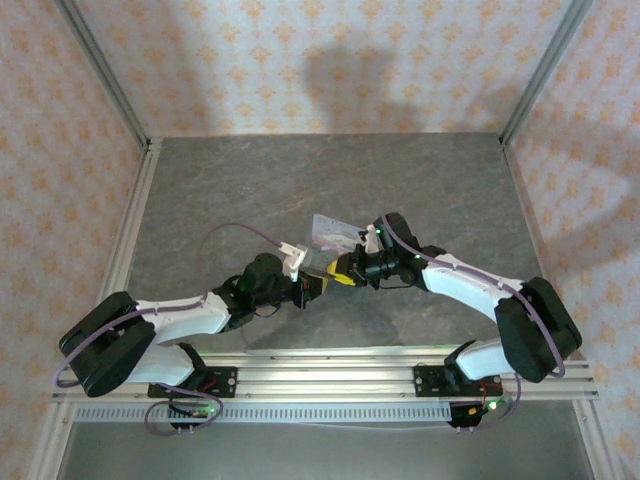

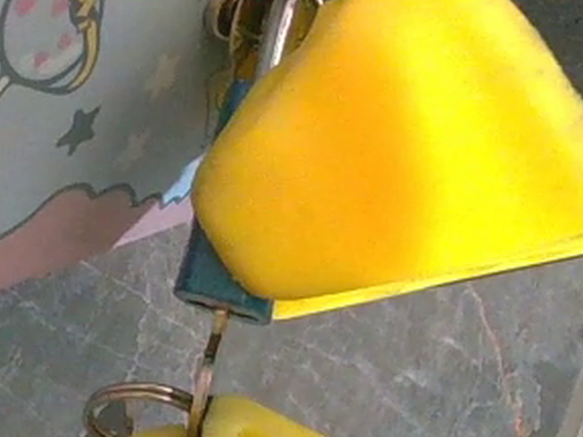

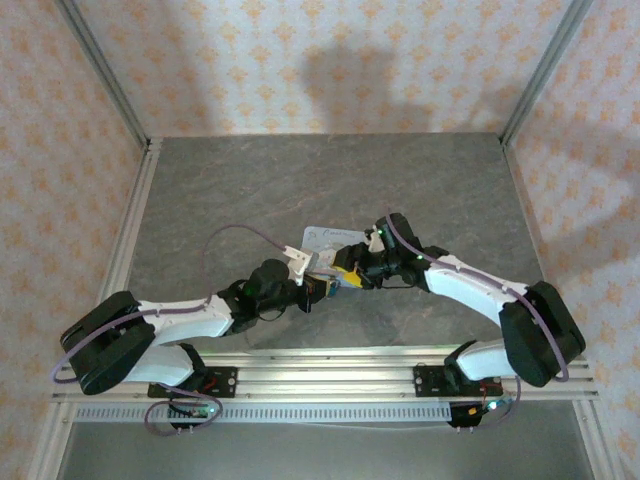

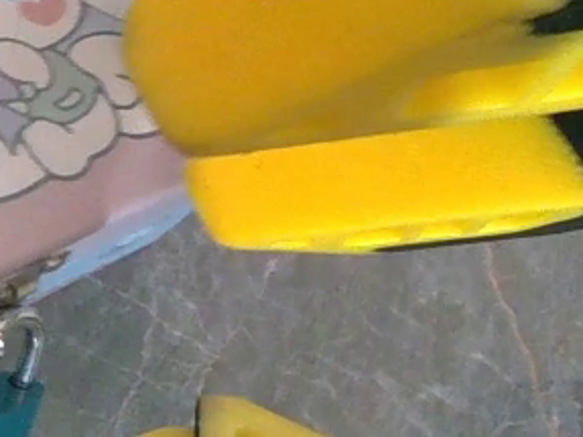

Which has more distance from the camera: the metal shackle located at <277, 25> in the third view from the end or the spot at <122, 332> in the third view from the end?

the spot at <122, 332> in the third view from the end

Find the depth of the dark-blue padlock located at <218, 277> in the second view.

approx. 85 mm

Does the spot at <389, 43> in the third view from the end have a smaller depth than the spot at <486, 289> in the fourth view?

yes

